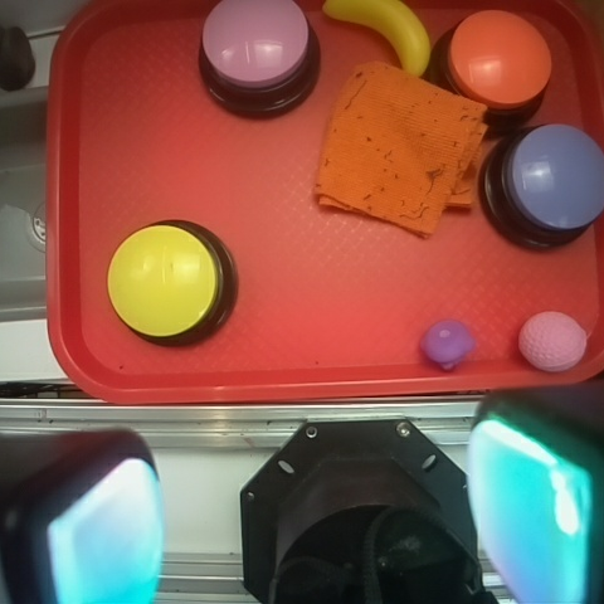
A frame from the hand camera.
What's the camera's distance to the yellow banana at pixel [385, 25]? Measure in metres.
I'd estimate 0.283 metres.
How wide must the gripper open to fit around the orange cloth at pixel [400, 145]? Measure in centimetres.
My estimate is 9.8 centimetres.
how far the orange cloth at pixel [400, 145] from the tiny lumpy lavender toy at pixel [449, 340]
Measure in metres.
Best guess: 0.132 metres.
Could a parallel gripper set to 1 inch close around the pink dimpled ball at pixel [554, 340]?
no
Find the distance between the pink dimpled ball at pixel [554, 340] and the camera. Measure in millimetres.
About 260 millimetres.
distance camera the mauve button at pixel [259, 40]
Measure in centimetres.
26.7 centimetres or so.
